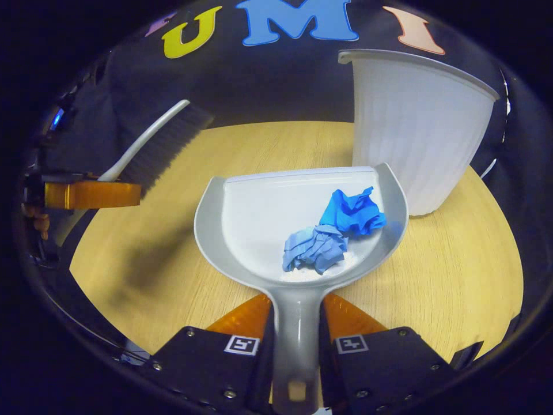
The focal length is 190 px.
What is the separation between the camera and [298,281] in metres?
0.14

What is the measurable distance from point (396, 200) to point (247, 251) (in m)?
0.14

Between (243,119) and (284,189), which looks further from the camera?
(243,119)

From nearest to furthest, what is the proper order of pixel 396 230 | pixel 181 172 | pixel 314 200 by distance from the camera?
pixel 396 230 → pixel 314 200 → pixel 181 172

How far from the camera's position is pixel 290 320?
0.10m

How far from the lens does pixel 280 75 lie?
0.36 m

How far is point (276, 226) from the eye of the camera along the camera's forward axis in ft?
0.55

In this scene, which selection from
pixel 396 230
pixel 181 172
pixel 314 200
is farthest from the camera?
pixel 181 172

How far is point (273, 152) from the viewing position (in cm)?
34.2

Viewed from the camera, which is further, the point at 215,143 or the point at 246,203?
the point at 215,143

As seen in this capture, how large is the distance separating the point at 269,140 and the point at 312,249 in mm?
316

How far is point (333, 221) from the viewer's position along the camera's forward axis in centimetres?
15.6

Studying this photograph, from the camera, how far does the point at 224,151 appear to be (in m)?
0.38

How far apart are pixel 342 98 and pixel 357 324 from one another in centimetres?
51.4

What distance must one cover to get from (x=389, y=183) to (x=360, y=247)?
76 millimetres

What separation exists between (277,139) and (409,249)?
1.118 ft

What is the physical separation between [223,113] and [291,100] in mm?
212

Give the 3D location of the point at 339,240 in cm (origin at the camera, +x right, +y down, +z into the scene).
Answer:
(5.2, 3.1, 14.5)

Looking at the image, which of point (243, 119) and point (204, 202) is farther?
point (243, 119)

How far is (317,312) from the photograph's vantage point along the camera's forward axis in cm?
10.2

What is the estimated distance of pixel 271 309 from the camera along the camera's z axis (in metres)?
0.10

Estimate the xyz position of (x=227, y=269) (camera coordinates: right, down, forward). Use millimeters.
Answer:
(-41, 55, 136)

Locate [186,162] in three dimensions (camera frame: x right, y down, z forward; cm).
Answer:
(-21.7, -12.0, 39.0)
